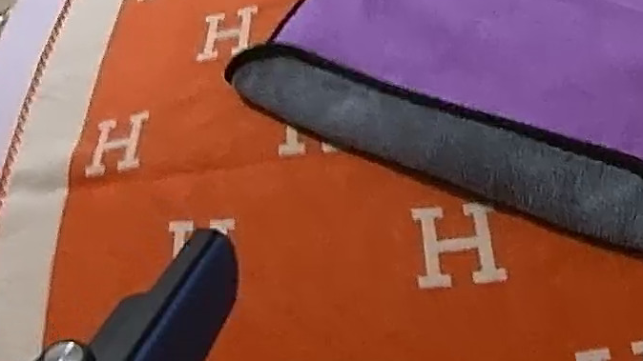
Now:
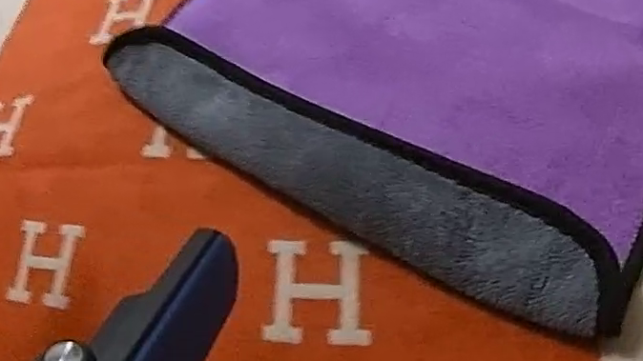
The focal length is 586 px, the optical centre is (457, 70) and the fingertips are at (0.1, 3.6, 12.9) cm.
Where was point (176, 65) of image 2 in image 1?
[302, 74]
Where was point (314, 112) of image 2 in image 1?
[436, 104]
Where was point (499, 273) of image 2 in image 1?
[601, 213]
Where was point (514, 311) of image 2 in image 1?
[613, 241]
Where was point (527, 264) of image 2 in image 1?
[620, 204]
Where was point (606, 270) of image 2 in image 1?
out of view
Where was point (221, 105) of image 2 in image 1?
[353, 104]
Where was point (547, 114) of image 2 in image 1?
[616, 92]
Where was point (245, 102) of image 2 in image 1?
[375, 100]
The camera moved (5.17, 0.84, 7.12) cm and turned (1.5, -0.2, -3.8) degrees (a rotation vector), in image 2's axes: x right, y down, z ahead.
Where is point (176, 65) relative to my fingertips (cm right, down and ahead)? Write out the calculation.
In image 1: (302, 74)
Lens distortion: too large to triangulate
Depth by eye ≈ 27.9 cm
Right of the camera ≈ -14.6 cm
Down from the camera ≈ -0.3 cm
From the fingertips = (right, down, depth) - fingertips = (-14.6, -0.3, 27.9) - (0.1, 3.6, 12.9) = (-14.7, -3.9, 15.0) cm
Between the fingers? no
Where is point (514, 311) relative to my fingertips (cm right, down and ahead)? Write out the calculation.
In image 1: (613, 241)
Lens distortion: too large to triangulate
Depth by eye ≈ 20.1 cm
Right of the camera ≈ 2.1 cm
Down from the camera ≈ 8.9 cm
From the fingertips = (right, down, depth) - fingertips = (2.1, 8.9, 20.1) - (0.1, 3.6, 12.9) = (2.0, 5.3, 7.2) cm
Between the fingers? no
